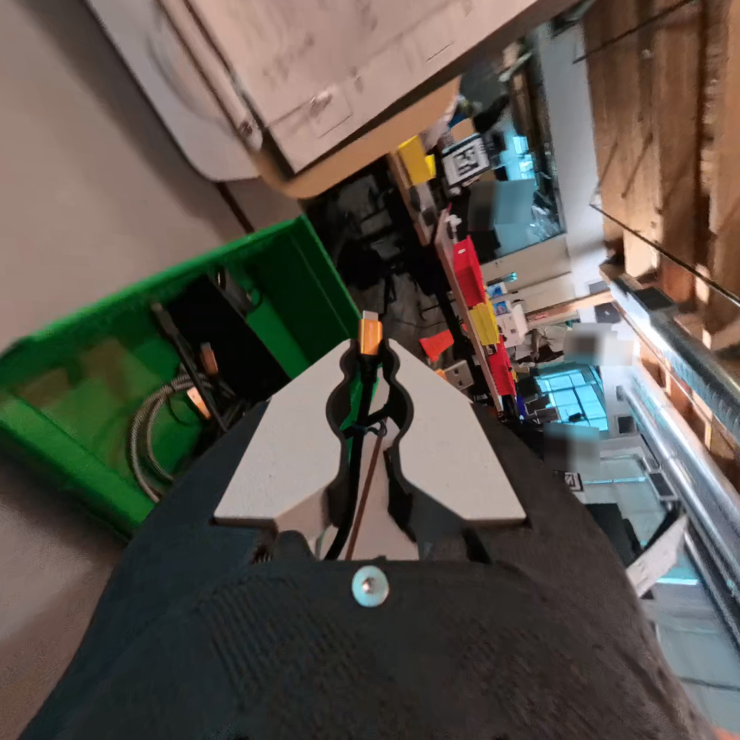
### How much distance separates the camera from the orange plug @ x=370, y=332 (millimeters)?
About 144 mm.

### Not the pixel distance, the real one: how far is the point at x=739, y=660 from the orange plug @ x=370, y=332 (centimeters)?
About 777.8 cm.

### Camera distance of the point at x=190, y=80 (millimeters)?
About 369 mm.

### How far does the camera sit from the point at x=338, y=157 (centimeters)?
About 32.9 cm.

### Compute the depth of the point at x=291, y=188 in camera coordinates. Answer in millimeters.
About 332 mm.

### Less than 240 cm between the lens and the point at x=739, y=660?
No.

